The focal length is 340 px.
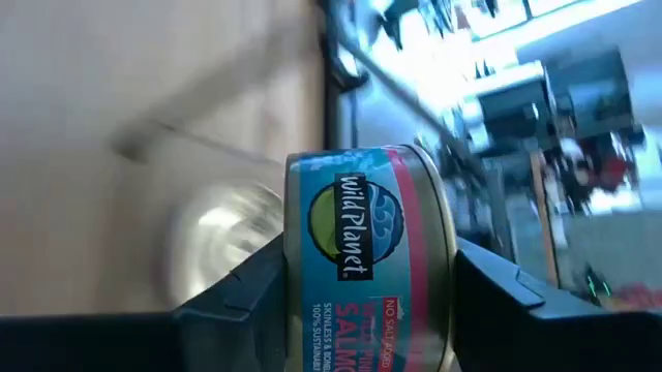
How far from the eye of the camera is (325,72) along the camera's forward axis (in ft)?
1.410

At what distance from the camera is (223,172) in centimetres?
28.6

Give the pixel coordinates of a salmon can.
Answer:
(368, 257)

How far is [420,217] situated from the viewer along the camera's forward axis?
0.089 metres

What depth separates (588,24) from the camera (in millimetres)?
2647

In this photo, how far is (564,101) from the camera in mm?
2722

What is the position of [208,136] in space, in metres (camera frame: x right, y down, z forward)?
(-0.110, -0.041, 0.282)

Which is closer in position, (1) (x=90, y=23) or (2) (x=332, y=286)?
(2) (x=332, y=286)

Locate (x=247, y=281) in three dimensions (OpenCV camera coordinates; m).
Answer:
(-0.019, 0.020, 0.070)

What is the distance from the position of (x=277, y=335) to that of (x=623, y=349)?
6.0cm

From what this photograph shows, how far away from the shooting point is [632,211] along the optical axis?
2.485m

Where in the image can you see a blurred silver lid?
(223, 233)

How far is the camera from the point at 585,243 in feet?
8.456

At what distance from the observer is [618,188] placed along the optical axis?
8.405 ft

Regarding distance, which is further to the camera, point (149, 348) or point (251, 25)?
point (251, 25)

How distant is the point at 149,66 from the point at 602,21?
345.5 cm

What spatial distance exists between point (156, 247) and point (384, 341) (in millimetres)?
203

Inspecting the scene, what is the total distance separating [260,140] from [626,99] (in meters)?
3.261

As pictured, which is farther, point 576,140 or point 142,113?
point 576,140
